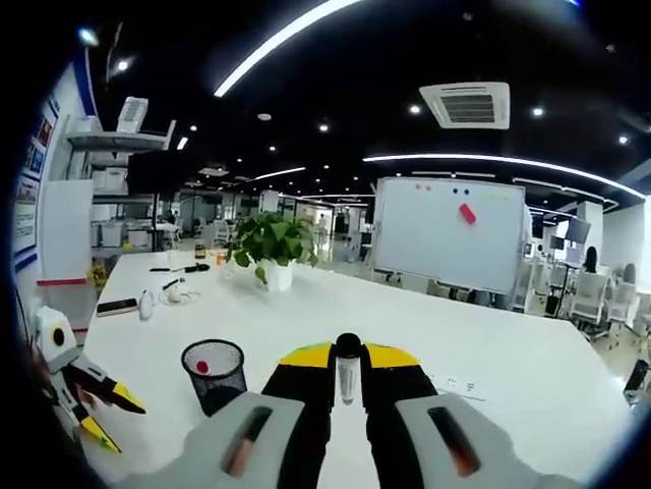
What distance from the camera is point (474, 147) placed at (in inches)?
112.53

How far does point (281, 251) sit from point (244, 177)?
4.945 m

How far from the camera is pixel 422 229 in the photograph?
3.978 feet

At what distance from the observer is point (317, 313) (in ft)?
2.162

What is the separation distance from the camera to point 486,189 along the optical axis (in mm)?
960

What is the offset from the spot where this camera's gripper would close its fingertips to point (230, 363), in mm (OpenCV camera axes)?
(-164, 102, 112)

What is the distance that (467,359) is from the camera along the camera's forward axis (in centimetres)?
40.2

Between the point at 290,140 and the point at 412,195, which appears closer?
the point at 412,195

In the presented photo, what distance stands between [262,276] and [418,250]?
910mm

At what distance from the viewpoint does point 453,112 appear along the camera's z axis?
1.856 m

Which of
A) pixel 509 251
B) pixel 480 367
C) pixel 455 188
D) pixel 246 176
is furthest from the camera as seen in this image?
pixel 246 176

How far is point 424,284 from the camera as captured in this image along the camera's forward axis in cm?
292.3

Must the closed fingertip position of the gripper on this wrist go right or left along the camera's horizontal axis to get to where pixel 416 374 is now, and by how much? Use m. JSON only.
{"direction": "right", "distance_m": 0.020}

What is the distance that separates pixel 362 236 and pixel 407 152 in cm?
201.5

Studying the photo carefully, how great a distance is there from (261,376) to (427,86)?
8.076 ft

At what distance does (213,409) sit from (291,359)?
23.9 cm

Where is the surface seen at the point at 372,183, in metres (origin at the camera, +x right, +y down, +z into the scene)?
(0.729, -1.498, 4.708)

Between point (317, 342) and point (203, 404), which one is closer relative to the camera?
point (203, 404)

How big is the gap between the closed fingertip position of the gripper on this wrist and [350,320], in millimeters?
526

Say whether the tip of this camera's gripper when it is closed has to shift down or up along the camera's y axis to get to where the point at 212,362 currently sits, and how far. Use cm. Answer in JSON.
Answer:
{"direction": "down", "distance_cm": 10.7}

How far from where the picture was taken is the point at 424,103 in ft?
6.880

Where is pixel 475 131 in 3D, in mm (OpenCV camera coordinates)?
(2034, -1779, 2413)

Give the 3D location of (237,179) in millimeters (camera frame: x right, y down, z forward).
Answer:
(-2646, -1793, 4854)

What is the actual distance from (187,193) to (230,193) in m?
1.247

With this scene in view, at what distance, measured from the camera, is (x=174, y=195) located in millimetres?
4204

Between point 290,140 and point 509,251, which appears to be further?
point 290,140

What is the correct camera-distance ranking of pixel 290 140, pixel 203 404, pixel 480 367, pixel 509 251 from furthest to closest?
pixel 290 140 > pixel 509 251 > pixel 480 367 > pixel 203 404
